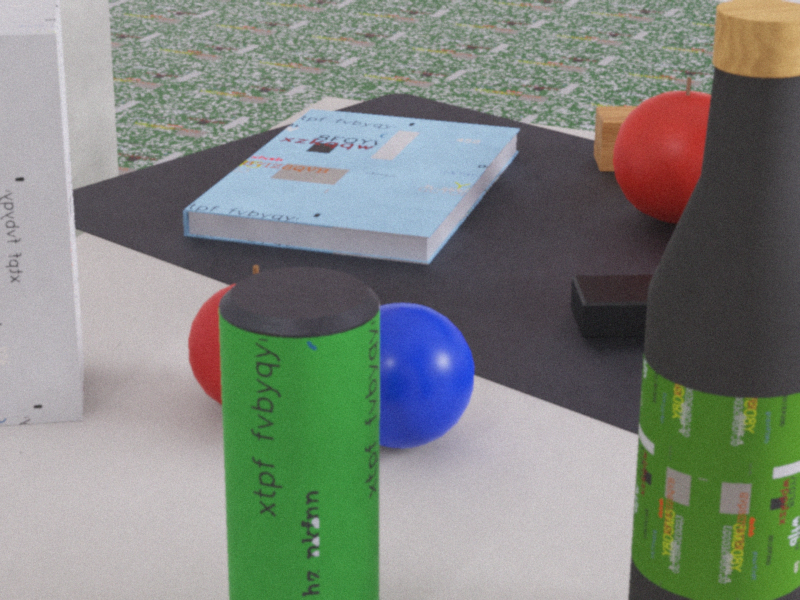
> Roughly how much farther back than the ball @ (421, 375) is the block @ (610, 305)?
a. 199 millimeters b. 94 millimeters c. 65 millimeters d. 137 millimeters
d
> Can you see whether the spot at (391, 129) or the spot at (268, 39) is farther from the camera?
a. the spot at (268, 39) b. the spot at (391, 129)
a
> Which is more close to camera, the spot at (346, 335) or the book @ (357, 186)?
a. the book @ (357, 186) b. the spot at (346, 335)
b
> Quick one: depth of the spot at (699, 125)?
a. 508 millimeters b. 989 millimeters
b
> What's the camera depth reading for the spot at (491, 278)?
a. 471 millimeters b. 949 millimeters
b
